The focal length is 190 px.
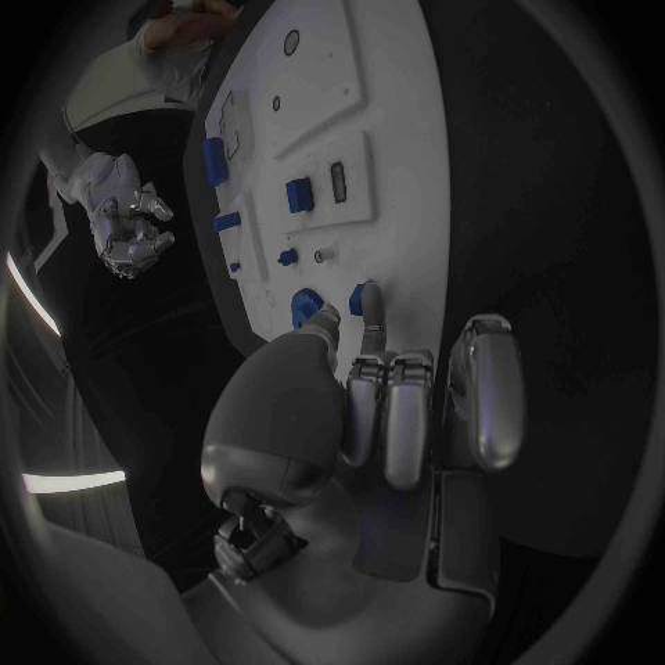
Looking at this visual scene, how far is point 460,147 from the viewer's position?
0.075 meters

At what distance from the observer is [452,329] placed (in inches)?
4.89

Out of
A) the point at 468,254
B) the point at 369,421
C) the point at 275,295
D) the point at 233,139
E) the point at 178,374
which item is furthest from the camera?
the point at 178,374

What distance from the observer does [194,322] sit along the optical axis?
1.253 m

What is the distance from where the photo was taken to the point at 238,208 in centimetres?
22.5

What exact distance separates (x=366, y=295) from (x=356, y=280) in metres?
0.040

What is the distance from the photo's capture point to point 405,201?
108 millimetres

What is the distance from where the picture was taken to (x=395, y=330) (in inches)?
6.10

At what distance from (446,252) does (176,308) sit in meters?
1.654

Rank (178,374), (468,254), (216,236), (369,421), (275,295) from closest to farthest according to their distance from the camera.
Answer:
1. (369,421)
2. (468,254)
3. (275,295)
4. (216,236)
5. (178,374)

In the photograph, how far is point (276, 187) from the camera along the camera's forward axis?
16.8cm

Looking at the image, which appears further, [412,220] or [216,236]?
[216,236]

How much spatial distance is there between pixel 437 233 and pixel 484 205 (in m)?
0.034

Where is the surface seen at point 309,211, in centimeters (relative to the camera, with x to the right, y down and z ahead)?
(-2.3, -8.8, 15.5)

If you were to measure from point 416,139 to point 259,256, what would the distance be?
226mm

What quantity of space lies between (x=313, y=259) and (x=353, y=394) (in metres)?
0.142

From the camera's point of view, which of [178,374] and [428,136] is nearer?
[428,136]

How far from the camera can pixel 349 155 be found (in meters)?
0.109

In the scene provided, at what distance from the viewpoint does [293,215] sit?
0.170 meters

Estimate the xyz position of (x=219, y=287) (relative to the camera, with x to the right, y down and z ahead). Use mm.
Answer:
(-356, -113, 506)

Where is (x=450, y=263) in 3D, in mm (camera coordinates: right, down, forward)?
(77, -37, 109)

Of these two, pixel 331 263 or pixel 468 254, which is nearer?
pixel 468 254

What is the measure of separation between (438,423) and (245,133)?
1.101 feet
